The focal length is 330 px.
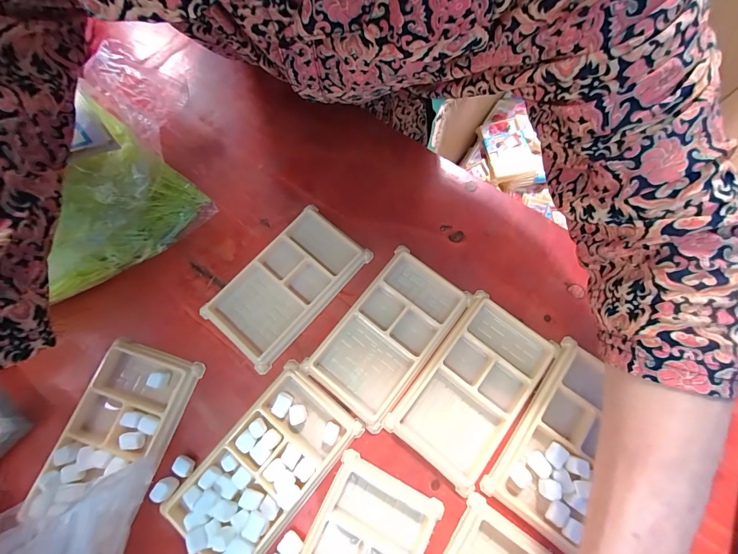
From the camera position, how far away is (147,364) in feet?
0.909

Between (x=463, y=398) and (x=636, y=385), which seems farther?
(x=463, y=398)

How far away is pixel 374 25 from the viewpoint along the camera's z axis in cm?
19.2

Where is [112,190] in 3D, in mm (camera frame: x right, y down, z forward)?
(-211, -71, 275)

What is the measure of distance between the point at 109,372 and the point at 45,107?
0.653 ft

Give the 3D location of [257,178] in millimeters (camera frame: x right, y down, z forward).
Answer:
(-111, -98, 332)

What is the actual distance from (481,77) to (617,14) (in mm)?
97

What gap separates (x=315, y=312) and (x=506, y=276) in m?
0.172

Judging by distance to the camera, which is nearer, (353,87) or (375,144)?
(353,87)

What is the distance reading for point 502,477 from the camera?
9.68 inches

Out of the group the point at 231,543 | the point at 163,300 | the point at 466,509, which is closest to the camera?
the point at 231,543

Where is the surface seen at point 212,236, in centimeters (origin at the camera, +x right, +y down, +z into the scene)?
(-14.7, -3.8, 31.5)

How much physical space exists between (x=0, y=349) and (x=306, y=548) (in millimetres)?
220

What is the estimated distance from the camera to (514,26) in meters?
0.180

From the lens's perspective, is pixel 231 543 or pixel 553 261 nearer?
pixel 231 543

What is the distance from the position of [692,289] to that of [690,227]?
31mm

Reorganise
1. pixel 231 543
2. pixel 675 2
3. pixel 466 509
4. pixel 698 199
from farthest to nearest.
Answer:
pixel 466 509, pixel 231 543, pixel 698 199, pixel 675 2

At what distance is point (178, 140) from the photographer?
34.4cm

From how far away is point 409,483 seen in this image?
25.2 centimetres

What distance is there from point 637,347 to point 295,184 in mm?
295

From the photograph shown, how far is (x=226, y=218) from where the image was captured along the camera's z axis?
1.051 feet

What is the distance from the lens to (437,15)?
0.175 metres

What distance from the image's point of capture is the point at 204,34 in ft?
0.829
